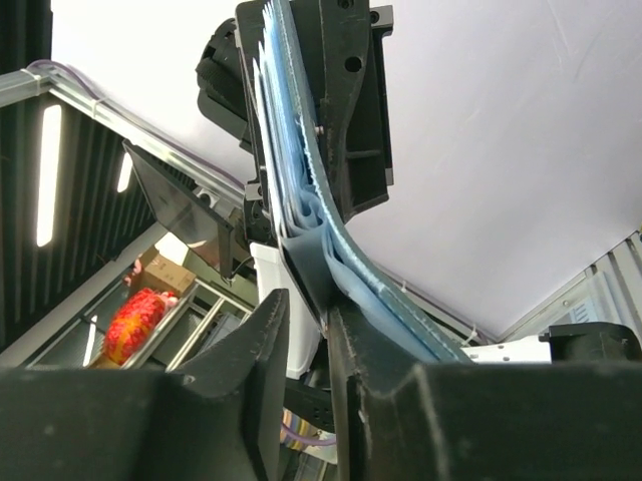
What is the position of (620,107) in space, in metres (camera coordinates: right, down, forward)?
(0.364, -0.162, 0.530)

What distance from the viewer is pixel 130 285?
4268 mm

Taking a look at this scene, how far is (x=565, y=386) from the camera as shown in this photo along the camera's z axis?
3.3 centimetres

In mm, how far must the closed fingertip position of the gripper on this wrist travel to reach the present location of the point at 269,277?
234

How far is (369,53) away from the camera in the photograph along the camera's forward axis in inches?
8.01

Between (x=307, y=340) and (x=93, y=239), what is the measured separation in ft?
13.417

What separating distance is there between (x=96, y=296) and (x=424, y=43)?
4.286 meters

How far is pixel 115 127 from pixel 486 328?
0.741 m

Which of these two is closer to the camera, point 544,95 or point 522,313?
point 544,95

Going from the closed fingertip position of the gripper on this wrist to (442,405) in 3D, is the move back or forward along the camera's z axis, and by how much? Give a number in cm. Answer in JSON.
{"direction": "back", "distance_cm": 11.7}

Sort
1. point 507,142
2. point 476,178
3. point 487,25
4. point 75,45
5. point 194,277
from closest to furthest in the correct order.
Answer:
point 487,25, point 507,142, point 476,178, point 75,45, point 194,277

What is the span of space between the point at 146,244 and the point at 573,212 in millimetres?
4411

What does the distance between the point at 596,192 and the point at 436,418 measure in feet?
2.221

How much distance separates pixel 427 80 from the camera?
0.579 metres

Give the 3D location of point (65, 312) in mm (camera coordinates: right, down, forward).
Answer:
(-2332, 656, 3896)

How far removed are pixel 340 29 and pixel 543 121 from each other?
46.8 cm

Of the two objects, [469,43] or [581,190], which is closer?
[469,43]

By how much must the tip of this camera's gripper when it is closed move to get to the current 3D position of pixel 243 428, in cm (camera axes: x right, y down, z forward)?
(-0.4, 0.2, -9.8)

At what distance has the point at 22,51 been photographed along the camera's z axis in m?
2.235

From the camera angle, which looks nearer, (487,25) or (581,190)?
(487,25)

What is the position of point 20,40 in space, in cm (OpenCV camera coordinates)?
(-154.2, -102.7, 219.4)

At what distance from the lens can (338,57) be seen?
19.2cm

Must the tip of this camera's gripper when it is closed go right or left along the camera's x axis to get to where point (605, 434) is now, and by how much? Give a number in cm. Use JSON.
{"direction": "right", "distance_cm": 2.6}

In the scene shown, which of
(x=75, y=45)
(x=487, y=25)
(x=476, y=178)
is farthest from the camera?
(x=75, y=45)

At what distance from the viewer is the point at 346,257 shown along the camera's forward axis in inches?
5.47

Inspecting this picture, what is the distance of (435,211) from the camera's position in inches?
26.88

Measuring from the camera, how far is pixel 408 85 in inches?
23.22
